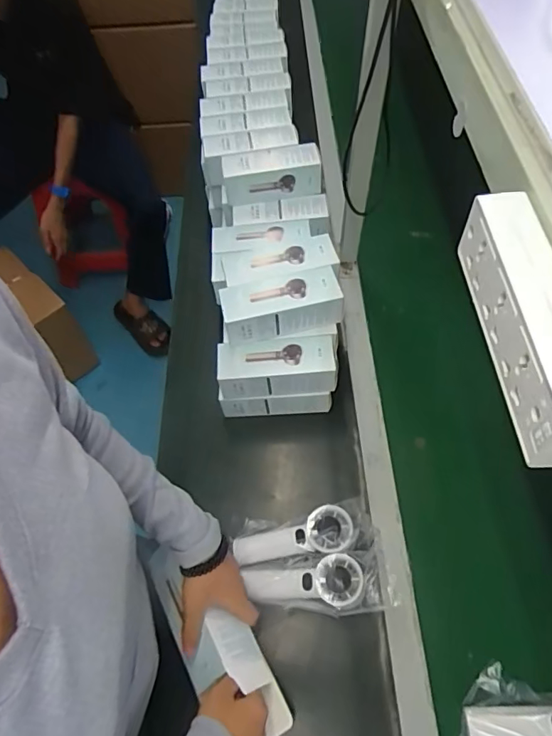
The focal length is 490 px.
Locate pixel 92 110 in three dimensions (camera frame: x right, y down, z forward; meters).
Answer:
(-0.528, -0.739, 1.409)

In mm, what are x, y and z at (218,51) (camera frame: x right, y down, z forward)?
(-122, -676, 1048)

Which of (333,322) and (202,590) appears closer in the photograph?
(202,590)

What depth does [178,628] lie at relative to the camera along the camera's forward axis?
1.873 feet

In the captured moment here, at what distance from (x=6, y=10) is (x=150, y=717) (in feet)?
5.069

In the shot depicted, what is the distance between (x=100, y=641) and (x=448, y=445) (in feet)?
1.889

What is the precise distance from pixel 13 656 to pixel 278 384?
49.3cm

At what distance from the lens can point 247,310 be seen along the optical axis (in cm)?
66.0

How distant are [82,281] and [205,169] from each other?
1.167 m

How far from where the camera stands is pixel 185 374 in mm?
828

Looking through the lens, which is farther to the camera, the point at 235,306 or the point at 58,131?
the point at 58,131

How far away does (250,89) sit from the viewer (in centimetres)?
95.5

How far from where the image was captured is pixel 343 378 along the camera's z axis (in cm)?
78.7

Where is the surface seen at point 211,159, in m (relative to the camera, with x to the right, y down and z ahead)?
(-0.113, -0.366, 0.859)

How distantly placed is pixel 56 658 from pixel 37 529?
2.58 inches

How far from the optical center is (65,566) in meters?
0.275

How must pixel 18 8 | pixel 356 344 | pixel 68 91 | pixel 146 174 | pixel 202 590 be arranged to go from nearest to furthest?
pixel 202 590
pixel 356 344
pixel 18 8
pixel 68 91
pixel 146 174

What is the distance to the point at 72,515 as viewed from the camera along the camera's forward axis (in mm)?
290

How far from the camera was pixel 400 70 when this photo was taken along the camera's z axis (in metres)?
0.727

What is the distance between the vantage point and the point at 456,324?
85.7 cm

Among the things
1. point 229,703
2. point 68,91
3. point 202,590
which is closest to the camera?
point 229,703

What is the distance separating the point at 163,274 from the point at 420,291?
963 millimetres

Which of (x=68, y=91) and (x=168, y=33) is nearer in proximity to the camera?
(x=68, y=91)
